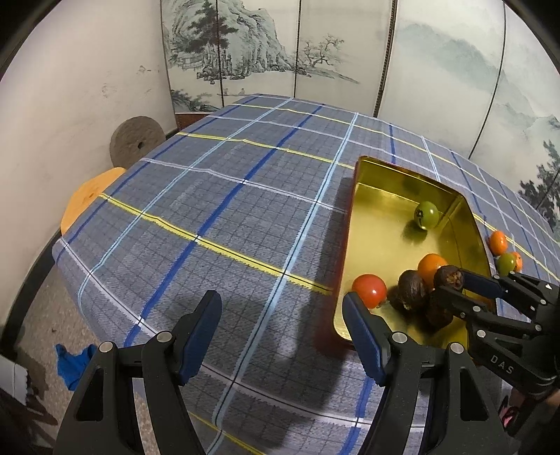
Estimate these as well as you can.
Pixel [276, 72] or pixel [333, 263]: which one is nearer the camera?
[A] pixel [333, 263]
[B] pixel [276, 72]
[A] pixel [333, 263]
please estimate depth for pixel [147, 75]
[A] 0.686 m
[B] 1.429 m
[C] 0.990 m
[C] 0.990 m
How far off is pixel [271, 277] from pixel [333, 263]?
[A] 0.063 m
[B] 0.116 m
[A] 0.063 m
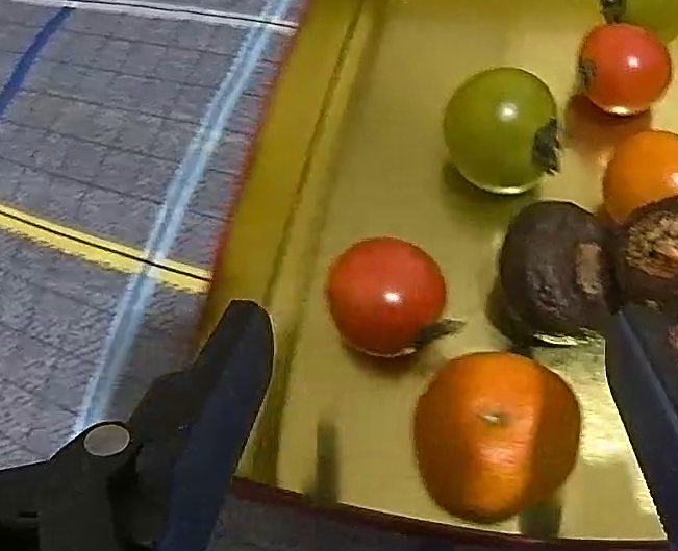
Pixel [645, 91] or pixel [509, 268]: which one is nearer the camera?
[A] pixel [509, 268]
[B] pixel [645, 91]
[A] pixel [509, 268]
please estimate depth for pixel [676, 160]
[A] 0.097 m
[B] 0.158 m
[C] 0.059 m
[B] 0.158 m
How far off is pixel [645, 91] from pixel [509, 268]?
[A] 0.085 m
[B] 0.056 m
[A] 0.085 m
